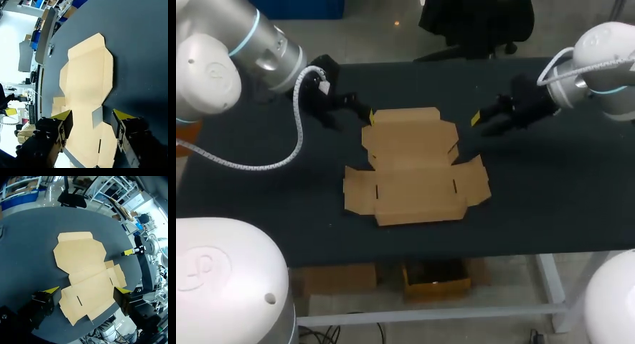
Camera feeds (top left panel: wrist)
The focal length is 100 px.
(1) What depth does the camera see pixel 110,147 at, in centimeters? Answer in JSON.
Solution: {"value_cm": 17.5}
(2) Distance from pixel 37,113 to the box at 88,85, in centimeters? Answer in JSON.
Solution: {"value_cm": 134.6}
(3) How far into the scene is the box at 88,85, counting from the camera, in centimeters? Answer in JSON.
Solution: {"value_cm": 26.2}
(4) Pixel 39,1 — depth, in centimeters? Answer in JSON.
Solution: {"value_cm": 208.1}
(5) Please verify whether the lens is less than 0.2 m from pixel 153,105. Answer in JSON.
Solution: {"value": true}
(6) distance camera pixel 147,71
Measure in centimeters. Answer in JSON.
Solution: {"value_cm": 13.5}
